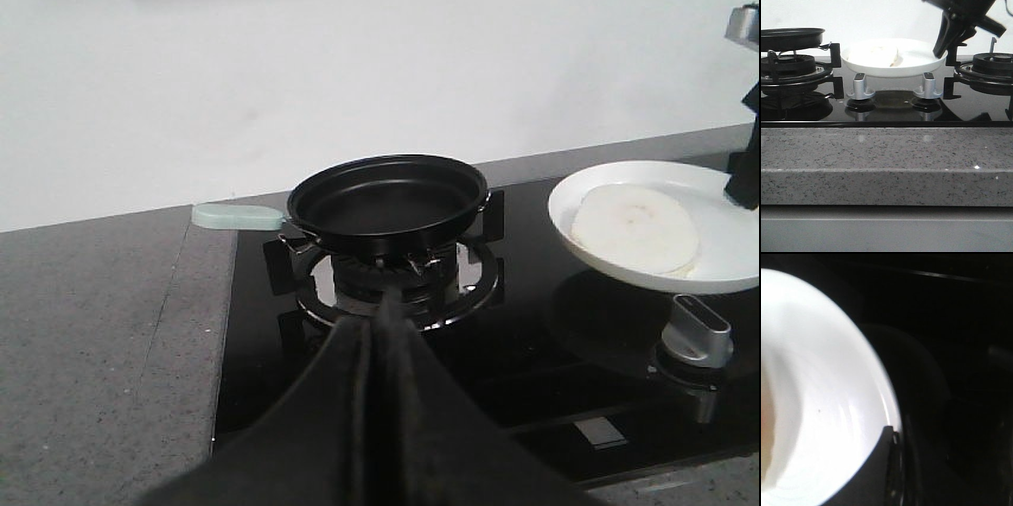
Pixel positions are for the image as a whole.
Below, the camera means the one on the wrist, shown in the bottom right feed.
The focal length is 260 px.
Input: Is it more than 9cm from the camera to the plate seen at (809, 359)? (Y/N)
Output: Y
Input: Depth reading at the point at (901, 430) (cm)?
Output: 11cm
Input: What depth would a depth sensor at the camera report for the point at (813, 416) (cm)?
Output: 16cm
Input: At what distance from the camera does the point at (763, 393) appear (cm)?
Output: 17cm
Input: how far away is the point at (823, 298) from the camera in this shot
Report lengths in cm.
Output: 13cm
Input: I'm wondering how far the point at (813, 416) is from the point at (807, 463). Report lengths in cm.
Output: 3cm
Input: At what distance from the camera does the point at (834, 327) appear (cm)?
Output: 14cm
